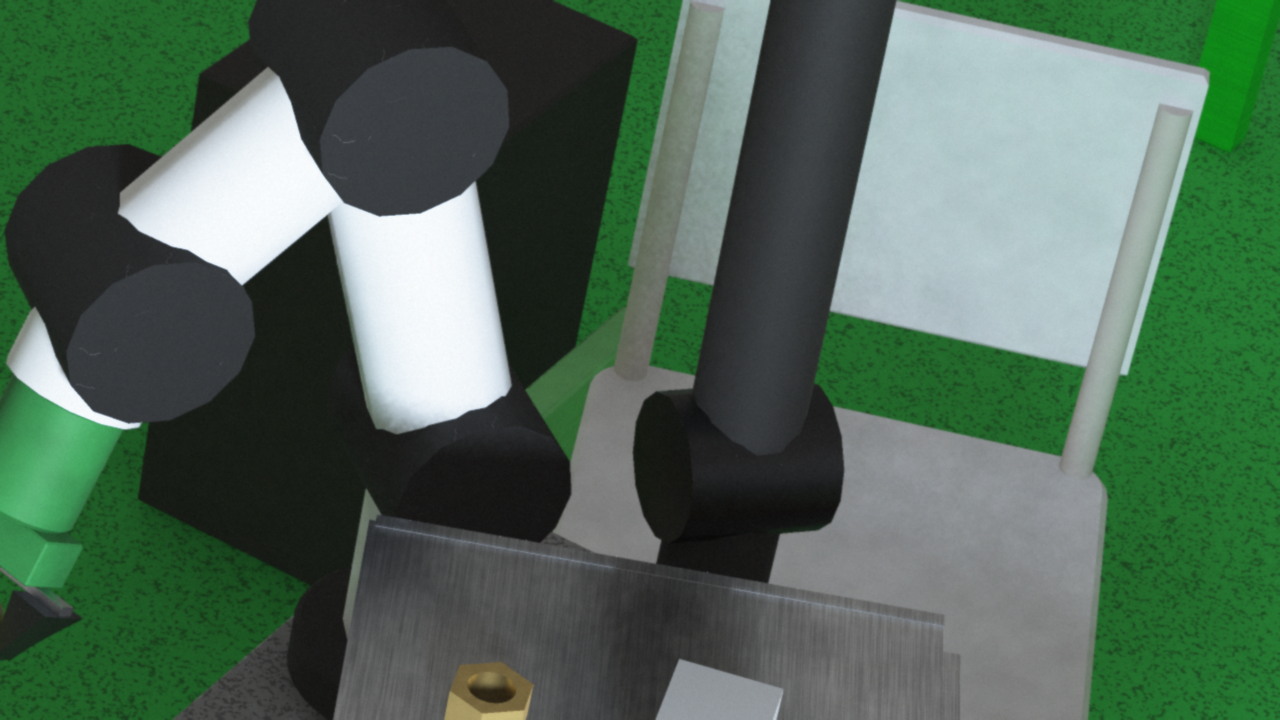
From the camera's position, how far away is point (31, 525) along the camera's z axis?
272.9 centimetres

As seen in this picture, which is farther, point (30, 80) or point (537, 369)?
point (30, 80)

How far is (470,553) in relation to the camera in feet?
8.435

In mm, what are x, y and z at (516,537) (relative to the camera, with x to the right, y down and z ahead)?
(-71, 102, 2823)

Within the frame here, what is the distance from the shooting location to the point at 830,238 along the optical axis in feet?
8.933

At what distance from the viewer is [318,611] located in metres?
2.917

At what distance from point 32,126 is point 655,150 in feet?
4.243

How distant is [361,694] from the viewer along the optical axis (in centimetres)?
245.9

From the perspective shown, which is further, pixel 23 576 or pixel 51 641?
pixel 51 641

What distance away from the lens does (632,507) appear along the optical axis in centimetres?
392.2

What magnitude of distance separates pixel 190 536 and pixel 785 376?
6.108 feet

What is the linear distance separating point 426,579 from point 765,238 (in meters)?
0.308

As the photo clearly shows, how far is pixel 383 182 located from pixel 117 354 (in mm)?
182

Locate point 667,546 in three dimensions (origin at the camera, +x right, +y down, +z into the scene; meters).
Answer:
(0.016, 0.109, 2.853)

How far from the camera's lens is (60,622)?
2.740 metres

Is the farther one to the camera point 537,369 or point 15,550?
point 537,369

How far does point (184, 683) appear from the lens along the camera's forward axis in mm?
4373
